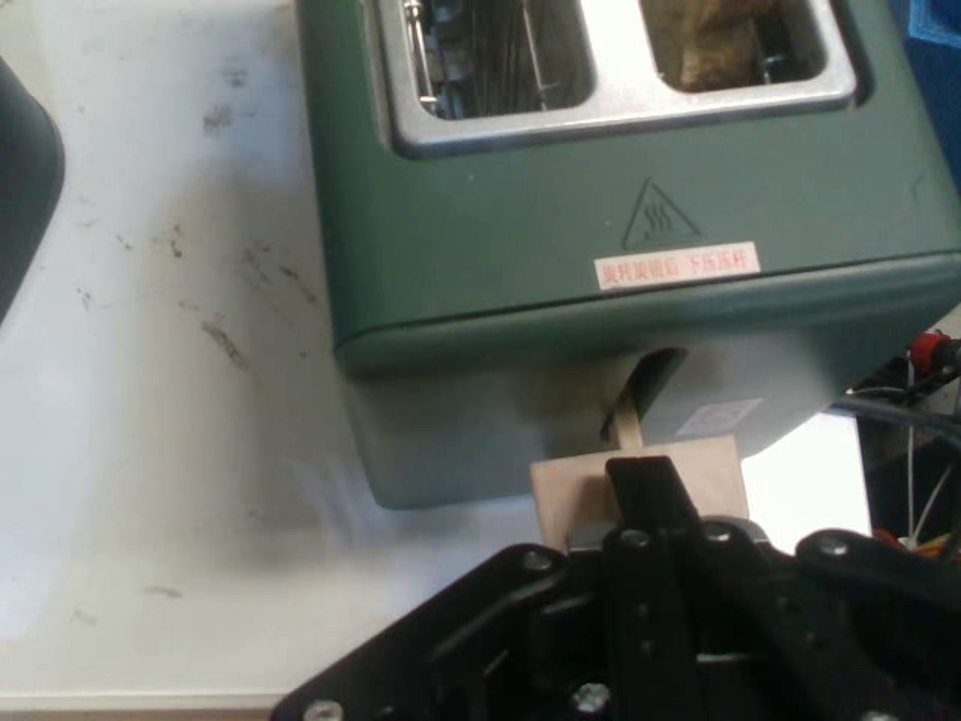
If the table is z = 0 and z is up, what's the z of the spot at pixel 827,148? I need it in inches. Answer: 6.3 inches
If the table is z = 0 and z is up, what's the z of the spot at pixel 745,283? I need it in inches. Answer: 6.3 inches
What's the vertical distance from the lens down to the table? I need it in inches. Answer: 12.1 inches
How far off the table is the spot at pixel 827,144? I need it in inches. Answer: 6.3 inches
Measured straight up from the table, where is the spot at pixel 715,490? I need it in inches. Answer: 4.8 inches
